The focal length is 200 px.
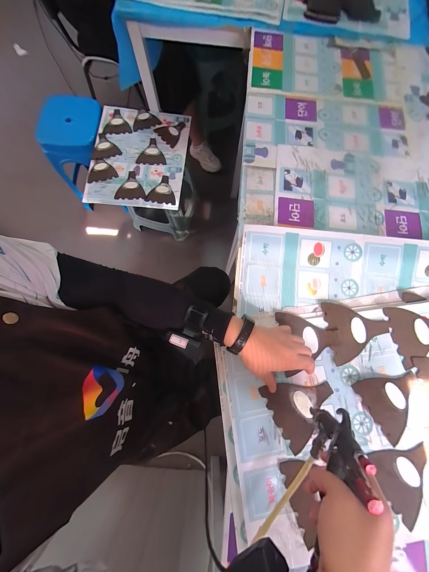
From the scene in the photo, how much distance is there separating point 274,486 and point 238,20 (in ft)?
3.668

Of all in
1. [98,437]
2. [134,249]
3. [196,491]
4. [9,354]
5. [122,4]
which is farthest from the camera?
[134,249]

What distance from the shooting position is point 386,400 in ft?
1.206

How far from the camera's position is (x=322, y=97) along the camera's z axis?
0.534 m

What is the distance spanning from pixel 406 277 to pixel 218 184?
1266 mm

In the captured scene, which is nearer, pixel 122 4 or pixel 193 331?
pixel 193 331

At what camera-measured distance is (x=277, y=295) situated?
0.423 m

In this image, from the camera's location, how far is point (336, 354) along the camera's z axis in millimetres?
389

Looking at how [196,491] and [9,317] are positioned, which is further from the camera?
[196,491]

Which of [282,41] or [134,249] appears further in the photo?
[134,249]

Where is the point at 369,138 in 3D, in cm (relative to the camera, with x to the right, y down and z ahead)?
(39.3, -37.4, 50.5)

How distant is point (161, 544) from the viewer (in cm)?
72.9

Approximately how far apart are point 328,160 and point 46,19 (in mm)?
1829

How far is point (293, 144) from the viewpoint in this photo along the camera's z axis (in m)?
0.512

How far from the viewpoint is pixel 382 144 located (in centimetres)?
50.3

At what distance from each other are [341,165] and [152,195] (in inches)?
26.37

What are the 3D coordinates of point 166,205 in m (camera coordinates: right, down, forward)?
(-0.194, -0.324, 0.802)

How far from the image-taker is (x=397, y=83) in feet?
1.725

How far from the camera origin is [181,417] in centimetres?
53.5

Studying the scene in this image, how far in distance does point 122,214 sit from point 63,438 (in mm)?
1320

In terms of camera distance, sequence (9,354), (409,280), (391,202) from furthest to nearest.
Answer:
(391,202)
(409,280)
(9,354)

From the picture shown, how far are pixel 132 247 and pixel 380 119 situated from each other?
1268 mm

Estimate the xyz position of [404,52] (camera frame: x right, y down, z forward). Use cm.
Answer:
(52.4, -64.4, 54.9)
